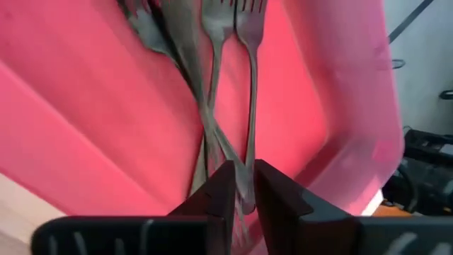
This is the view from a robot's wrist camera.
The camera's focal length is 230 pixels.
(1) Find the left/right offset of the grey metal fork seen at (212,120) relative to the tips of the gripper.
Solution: left: 0.019m
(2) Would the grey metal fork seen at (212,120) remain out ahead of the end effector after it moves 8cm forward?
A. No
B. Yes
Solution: A
